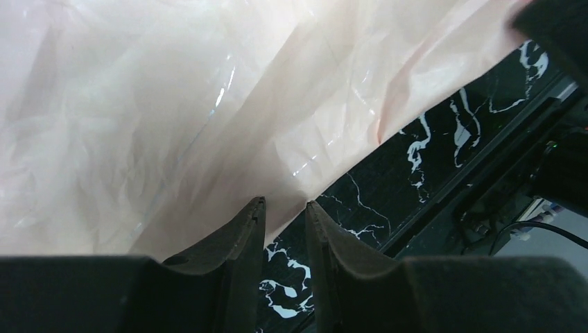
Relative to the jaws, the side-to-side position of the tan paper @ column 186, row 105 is 3.8cm left.
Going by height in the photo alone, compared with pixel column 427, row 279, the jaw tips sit higher.
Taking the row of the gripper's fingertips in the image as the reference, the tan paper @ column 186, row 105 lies above it.
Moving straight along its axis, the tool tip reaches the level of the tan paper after 1.4cm.
